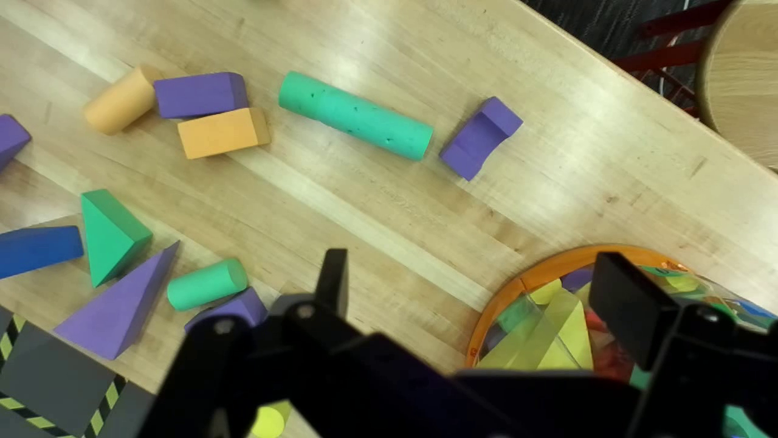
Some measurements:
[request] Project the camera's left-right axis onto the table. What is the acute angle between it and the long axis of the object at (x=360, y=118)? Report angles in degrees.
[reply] 22
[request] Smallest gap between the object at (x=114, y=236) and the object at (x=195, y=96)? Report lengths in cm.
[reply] 11.2
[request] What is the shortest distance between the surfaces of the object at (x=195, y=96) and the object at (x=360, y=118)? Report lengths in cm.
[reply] 3.6
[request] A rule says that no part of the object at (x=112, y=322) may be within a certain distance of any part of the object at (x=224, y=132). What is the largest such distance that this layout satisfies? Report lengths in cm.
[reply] 9.5
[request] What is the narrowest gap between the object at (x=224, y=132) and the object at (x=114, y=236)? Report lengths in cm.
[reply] 10.0
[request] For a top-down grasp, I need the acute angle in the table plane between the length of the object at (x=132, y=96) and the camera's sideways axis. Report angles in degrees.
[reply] 34
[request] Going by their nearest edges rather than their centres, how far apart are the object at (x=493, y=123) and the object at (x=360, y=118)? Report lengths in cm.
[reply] 1.6
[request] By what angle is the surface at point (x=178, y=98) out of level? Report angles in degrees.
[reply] 1
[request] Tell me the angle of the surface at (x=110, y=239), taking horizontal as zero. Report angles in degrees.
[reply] 3
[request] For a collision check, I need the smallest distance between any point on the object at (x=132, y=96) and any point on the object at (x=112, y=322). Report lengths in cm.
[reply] 12.6
